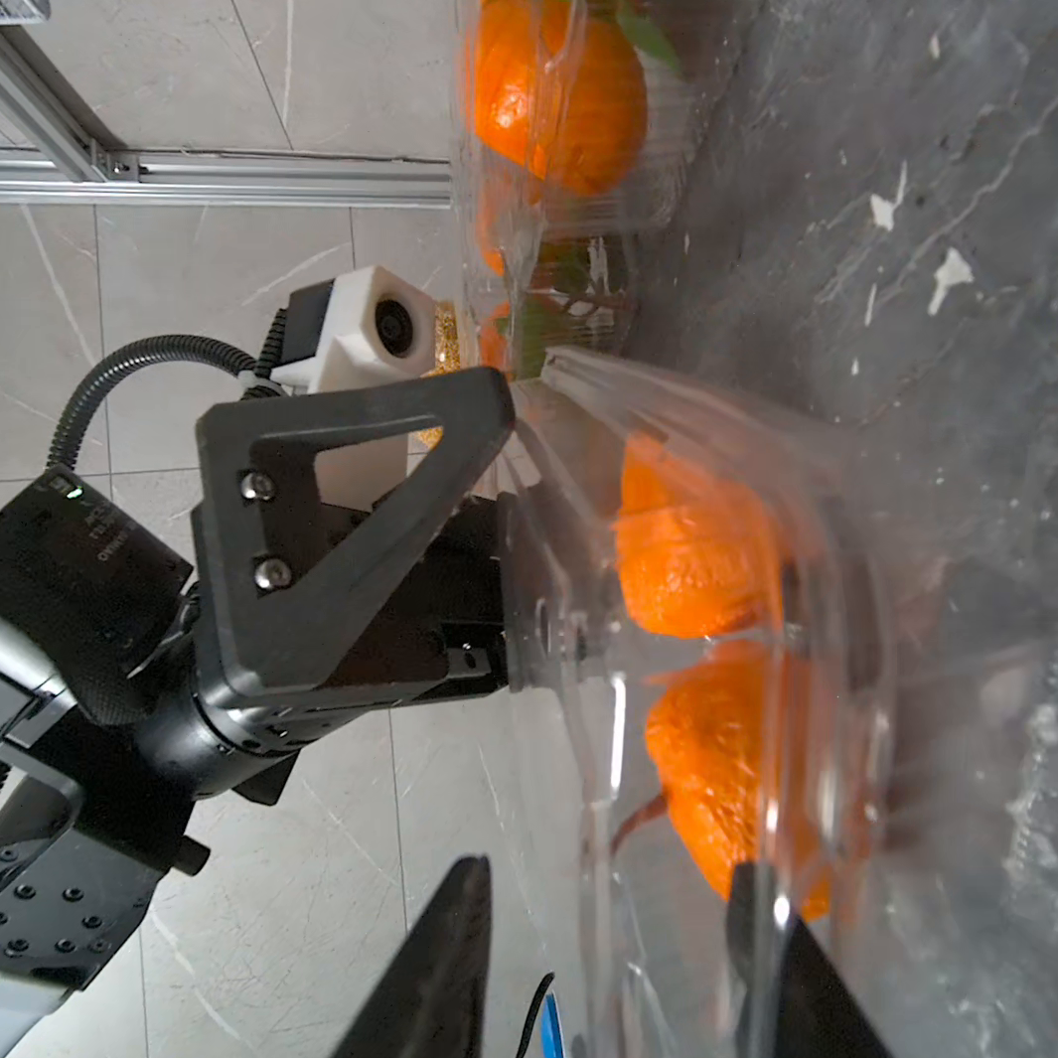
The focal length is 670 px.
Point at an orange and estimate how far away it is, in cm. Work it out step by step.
Location: (561, 117)
Edges: (475, 91), (646, 101)
Size in the image = sqrt((646 - 475)**2 + (101 - 91)**2) = 171 px
Actual size ~ 5.1 cm
Distance = focal length * actual size / size in the image = 670 * 5.1 / 171 = 20.0 cm
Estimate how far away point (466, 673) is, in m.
0.237
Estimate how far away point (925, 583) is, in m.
0.133
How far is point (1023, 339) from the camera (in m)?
0.106
